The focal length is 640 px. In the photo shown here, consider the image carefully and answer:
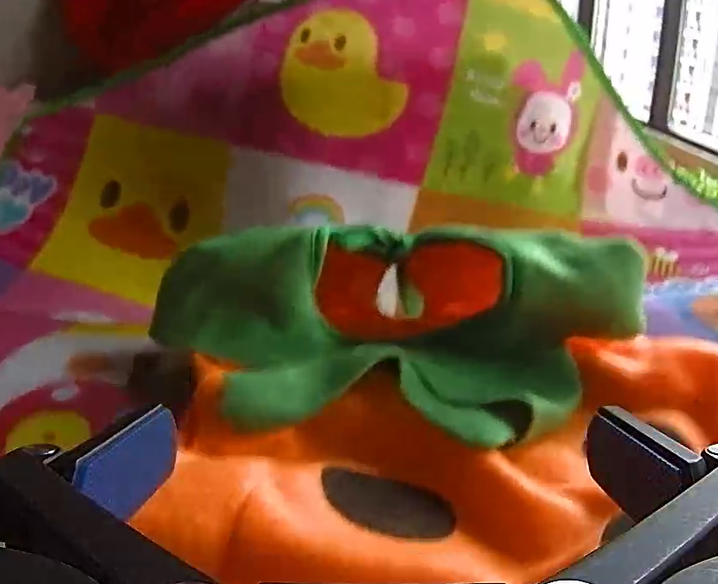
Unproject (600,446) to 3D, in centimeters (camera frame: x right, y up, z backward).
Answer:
(5.0, -3.3, -12.6)

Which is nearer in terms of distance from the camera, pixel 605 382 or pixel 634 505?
pixel 634 505

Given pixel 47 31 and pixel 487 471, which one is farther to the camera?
pixel 47 31

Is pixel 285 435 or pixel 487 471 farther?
pixel 285 435

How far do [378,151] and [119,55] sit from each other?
57.4 centimetres

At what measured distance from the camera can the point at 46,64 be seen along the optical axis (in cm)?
102.1

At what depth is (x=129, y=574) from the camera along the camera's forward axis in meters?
0.067

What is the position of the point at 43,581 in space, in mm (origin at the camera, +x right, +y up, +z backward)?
(-36, -33, -61)

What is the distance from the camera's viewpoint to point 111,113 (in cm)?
66.0

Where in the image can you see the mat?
(223,151)

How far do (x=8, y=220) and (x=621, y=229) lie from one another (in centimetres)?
69.1

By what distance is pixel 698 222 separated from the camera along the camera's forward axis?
676mm

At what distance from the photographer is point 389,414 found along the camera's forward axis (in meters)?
0.277

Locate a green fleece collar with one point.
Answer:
(395, 323)

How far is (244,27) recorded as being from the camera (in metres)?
0.595

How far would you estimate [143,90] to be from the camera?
0.644 meters

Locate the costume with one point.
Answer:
[377,513]

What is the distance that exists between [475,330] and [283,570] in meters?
0.178

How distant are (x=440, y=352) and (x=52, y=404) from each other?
0.682ft

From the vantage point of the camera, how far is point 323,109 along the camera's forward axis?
0.587 meters
